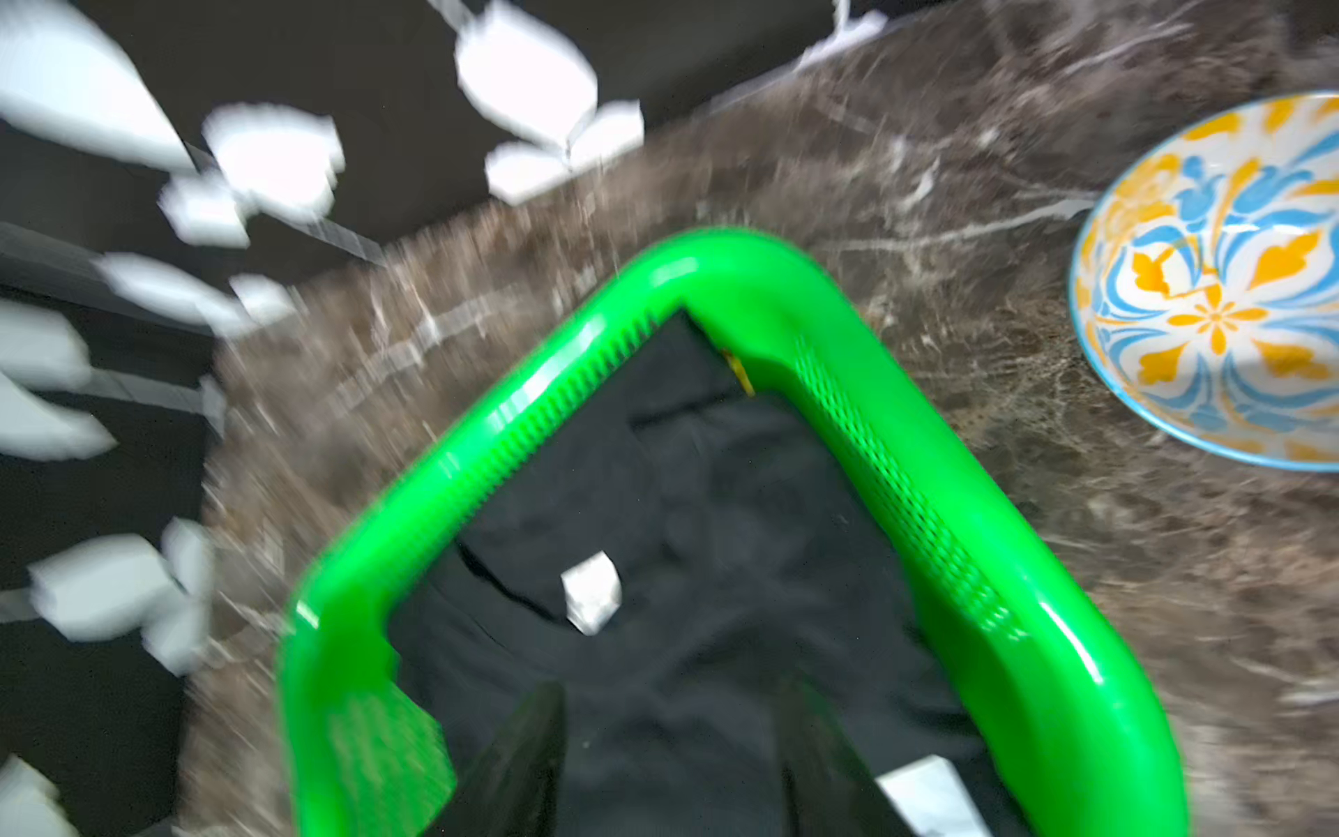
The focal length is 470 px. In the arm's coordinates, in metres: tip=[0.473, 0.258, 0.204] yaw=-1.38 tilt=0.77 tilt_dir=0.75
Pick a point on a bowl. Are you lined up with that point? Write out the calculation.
Bowl: pixel (1218, 290)
Spot straight below the gripper: (802, 597)
Offset right in the image ~ 0.167 m
Offset up in the image ~ 0.123 m
Image right, in the arm's axes = (cos(yaw), sin(yaw)) = (cos(-1.38), sin(-1.38)) = (0.190, -0.982)
Image up, in the arm's axes = (-sin(yaw), cos(yaw)) = (0.982, 0.190)
Move = offset right * image right + offset up * image up = 0.167 * (0.190, -0.982) + 0.123 * (0.982, 0.190) = (0.153, -0.141) m
Goal = tip + move = (0.473, 0.258) + (0.153, -0.141) = (0.626, 0.117) m
Length of the move = sqrt(0.153**2 + (-0.141)**2) = 0.208 m
Lined up (within 0.02 m)? 0.208 >= 0.02, so no
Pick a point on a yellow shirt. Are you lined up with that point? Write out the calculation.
Yellow shirt: pixel (743, 377)
Spot straight below the gripper: (802, 597)
Offset right in the image ~ -0.027 m
Offset up in the image ~ 0.101 m
Image right, in the arm's axes = (cos(yaw), sin(yaw)) = (cos(-1.38), sin(-1.38)) = (0.190, -0.982)
Image up, in the arm's axes = (-sin(yaw), cos(yaw)) = (0.982, 0.190)
Move = offset right * image right + offset up * image up = -0.027 * (0.190, -0.982) + 0.101 * (0.982, 0.190) = (0.094, 0.046) m
Goal = tip + move = (0.473, 0.258) + (0.094, 0.046) = (0.567, 0.304) m
Length of the move = sqrt(0.094**2 + 0.046**2) = 0.105 m
Lined up (within 0.02 m)? 0.105 >= 0.02, so no
